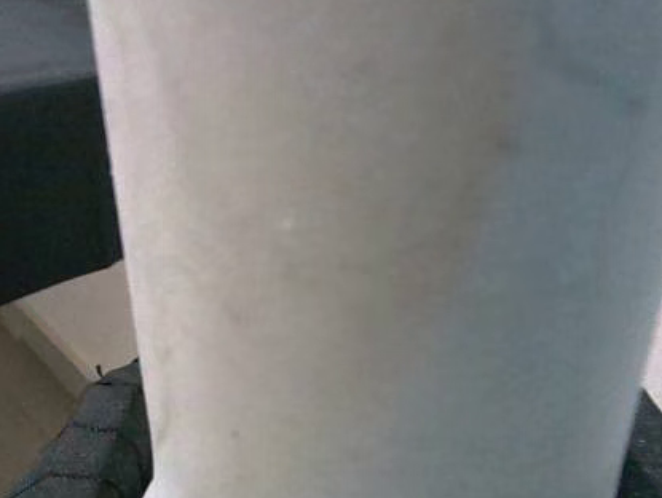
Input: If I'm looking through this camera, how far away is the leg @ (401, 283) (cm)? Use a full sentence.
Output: The distance between the lens and the leg @ (401, 283) is 4.8 cm.
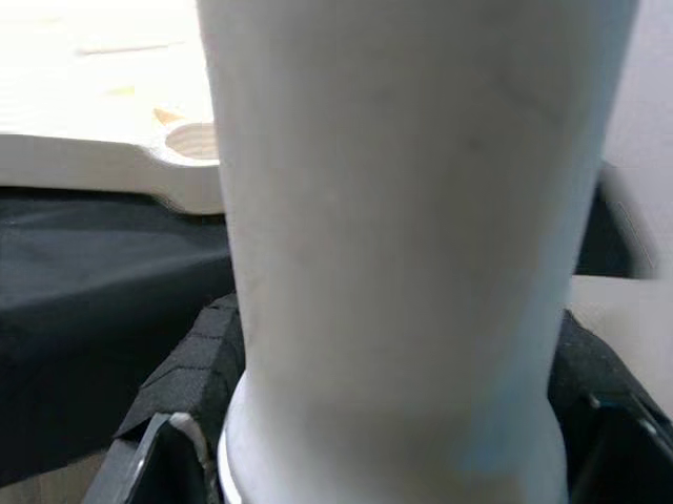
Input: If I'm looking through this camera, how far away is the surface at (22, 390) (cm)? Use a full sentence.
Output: The distance between the lens and the surface at (22, 390) is 21.1 cm.
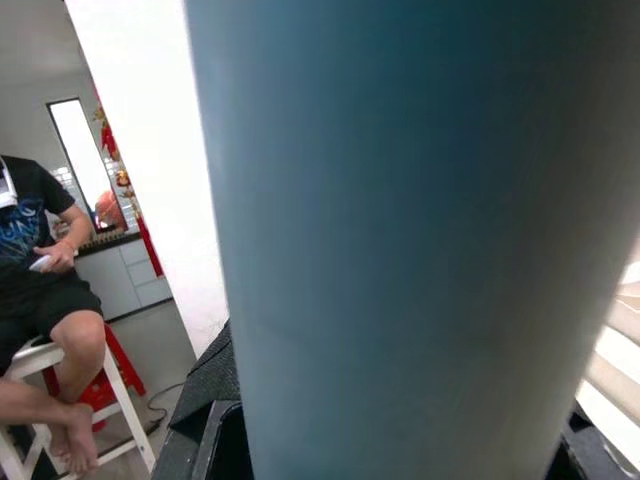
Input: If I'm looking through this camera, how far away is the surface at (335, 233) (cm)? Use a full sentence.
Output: The distance between the lens and the surface at (335, 233) is 4.7 cm.
